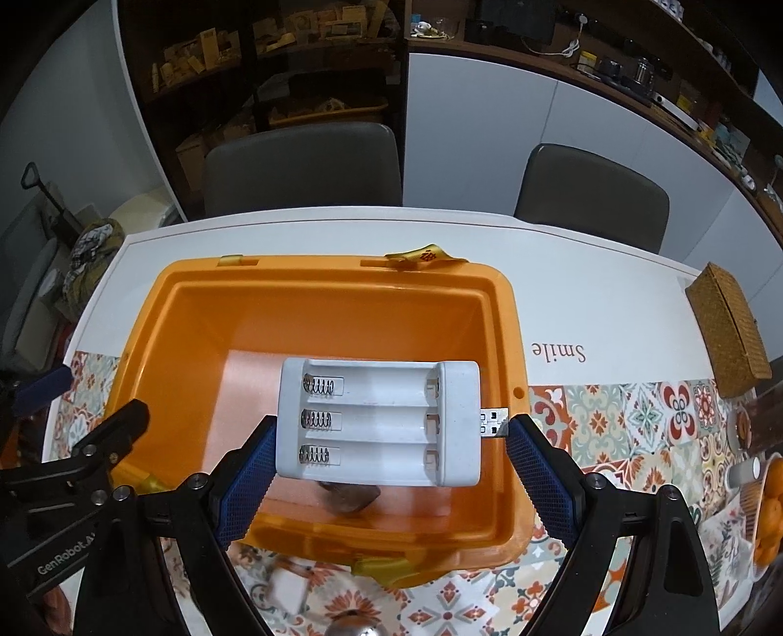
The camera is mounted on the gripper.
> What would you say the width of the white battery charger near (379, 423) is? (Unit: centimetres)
~4.7 centimetres
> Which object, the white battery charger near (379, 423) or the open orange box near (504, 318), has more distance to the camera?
the open orange box
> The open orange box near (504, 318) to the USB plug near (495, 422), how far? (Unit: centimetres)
~9.3 centimetres
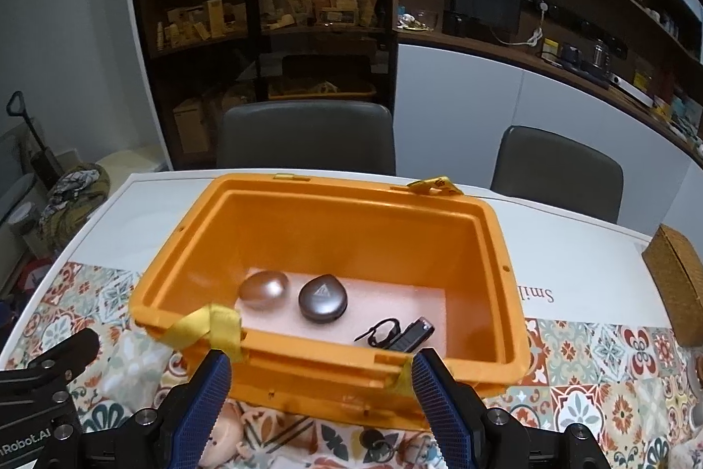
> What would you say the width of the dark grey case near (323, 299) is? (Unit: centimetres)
~5.5 centimetres
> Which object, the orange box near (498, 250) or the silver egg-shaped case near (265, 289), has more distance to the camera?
the silver egg-shaped case
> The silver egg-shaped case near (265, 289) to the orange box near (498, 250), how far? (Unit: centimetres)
~24.7 centimetres
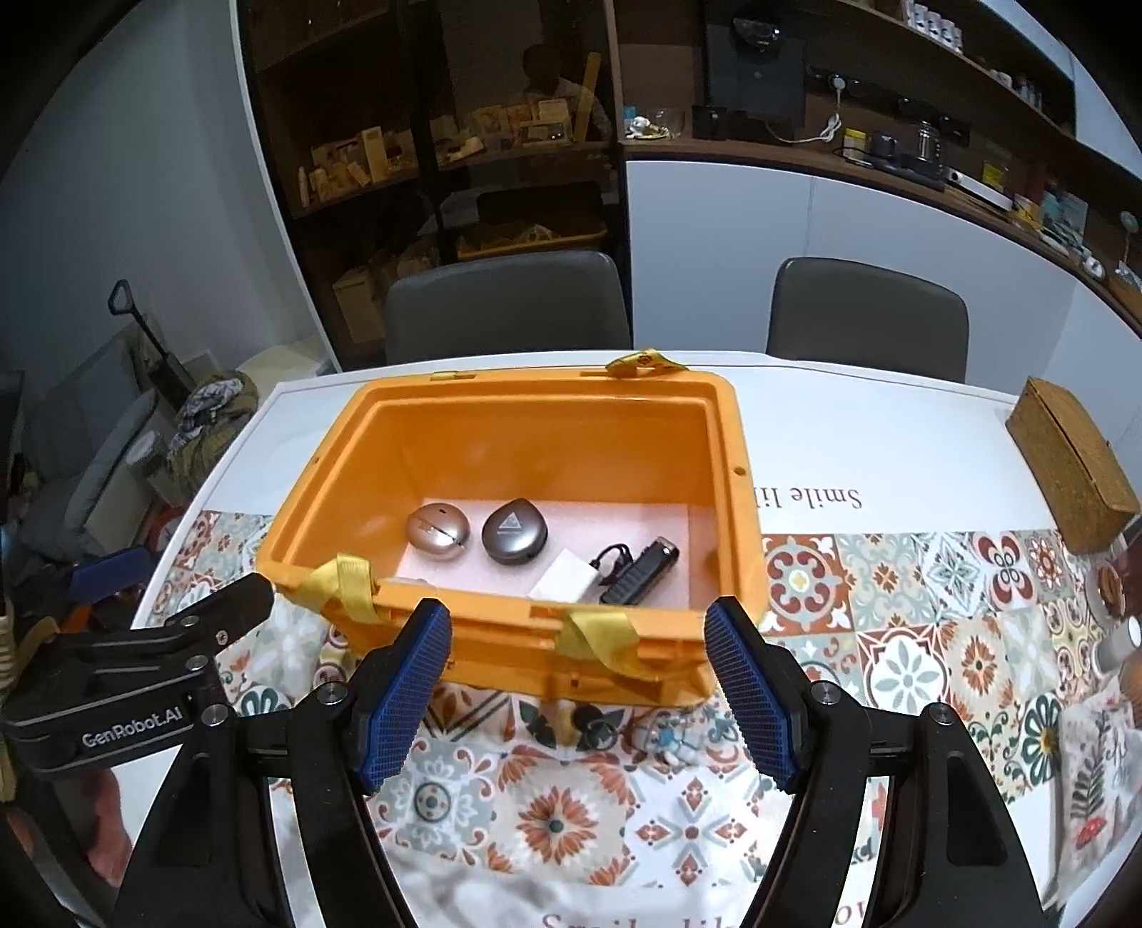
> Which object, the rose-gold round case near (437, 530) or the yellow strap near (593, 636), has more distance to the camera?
the rose-gold round case
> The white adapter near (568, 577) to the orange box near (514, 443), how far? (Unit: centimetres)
~11.5 centimetres
